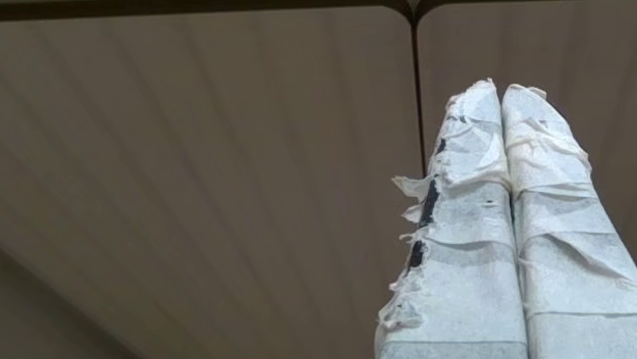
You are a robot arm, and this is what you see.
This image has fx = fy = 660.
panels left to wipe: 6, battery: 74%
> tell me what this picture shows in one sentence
a gripper's two fingers, wrapped in ragged white tape, in front of brownish panels with faint stripes.
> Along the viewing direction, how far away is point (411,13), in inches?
16.1 inches, roughly.
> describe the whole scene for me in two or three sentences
most of the view is filled by dull brown panels with soft stripes and rounded corners, split by a narrow dark gap. two gripper fingers covered in pale, peeling wrapping come in from the lower right. there are no loose objects clearly visible.
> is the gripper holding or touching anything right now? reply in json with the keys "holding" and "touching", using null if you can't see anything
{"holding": null, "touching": null}
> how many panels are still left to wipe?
there are 6 panels left to wipe.
